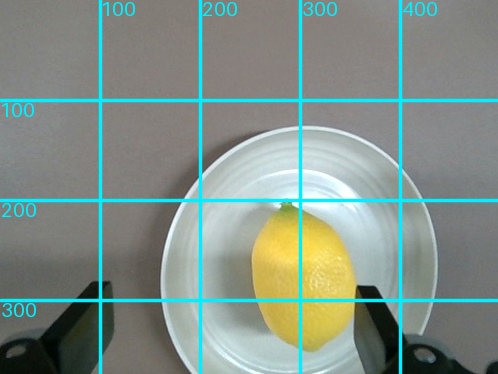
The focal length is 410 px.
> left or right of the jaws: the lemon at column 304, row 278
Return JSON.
{"value": "right"}
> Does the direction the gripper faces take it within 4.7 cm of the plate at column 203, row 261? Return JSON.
{"value": true}
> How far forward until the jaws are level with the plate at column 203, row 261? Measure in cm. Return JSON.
{"value_cm": 10.9}
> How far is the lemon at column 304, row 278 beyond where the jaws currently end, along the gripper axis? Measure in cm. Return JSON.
{"value_cm": 7.4}
